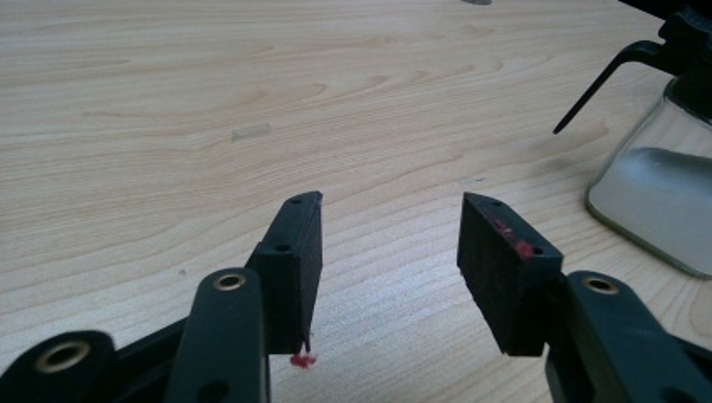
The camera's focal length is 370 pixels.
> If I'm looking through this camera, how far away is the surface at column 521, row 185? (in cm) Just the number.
20.5
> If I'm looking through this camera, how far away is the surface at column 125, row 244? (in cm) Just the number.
14.7
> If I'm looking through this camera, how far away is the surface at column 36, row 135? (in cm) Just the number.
18.2
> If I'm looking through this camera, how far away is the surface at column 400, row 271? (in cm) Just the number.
15.5
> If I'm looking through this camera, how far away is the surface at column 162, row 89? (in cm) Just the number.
22.3
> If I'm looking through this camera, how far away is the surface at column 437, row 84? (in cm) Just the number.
27.3
